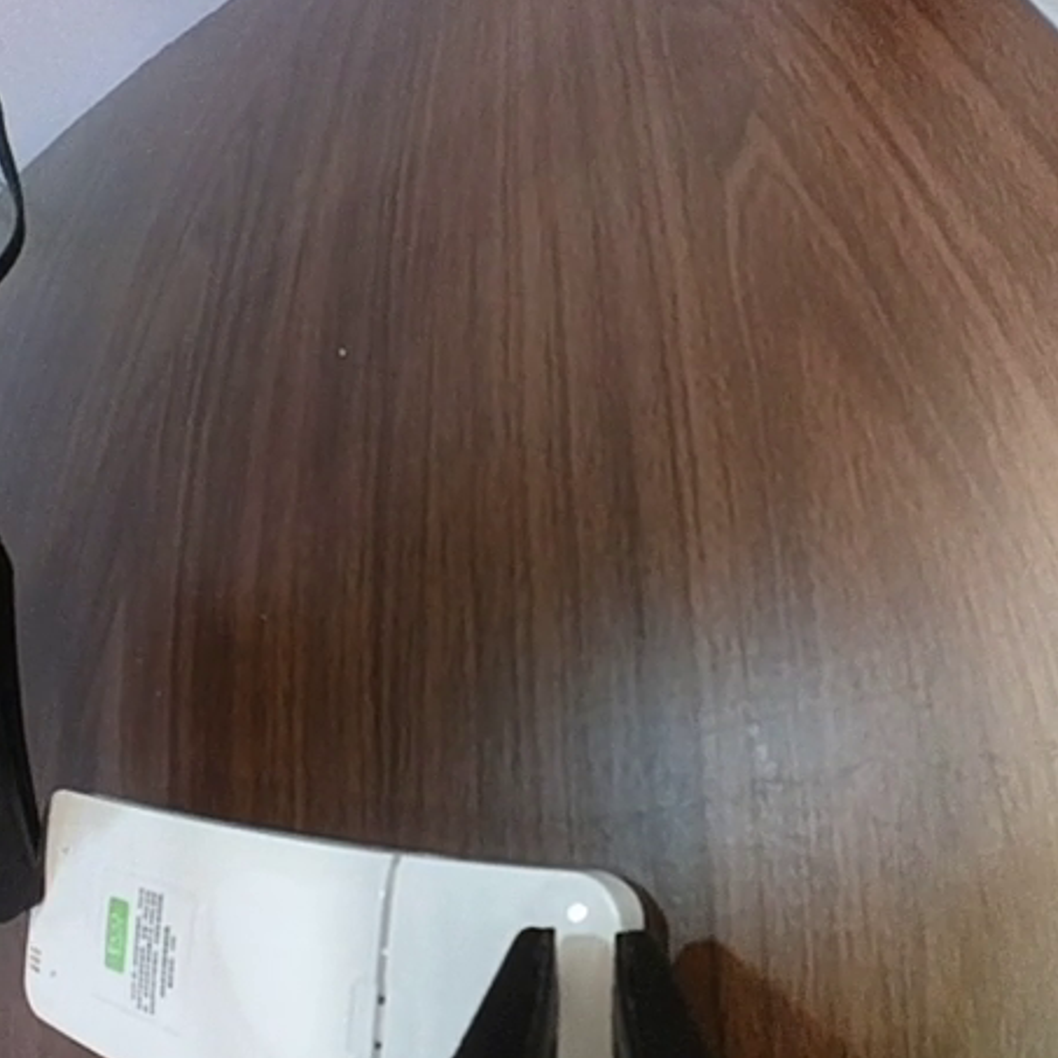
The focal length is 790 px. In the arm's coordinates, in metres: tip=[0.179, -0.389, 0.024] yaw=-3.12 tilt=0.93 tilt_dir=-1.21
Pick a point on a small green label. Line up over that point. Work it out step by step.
Small green label: at (120, 912)
Spot straight below the gripper: (591, 961)
Error right in the image: about -0.099 m
Error up in the image: about -0.002 m
Image right, in the arm's axes = (cos(yaw), sin(yaw)) = (cos(-3.12), sin(-3.12)) = (-1.000, -0.022)
Image up, in the arm's axes = (-sin(yaw), cos(yaw)) = (0.022, -1.000)
Move = error right * image right + error up * image up = -0.099 * (-1.000, -0.022) + (-0.002) * (0.022, -1.000) = (0.099, 0.004) m
Target = tip + move = (0.179, -0.389) + (0.099, 0.004) = (0.278, -0.385) m
Distance to move = sqrt(0.099^2 + 0.004^2) = 0.099 m
Lined up already (within 0.02 m)? 0.099 >= 0.02, so no
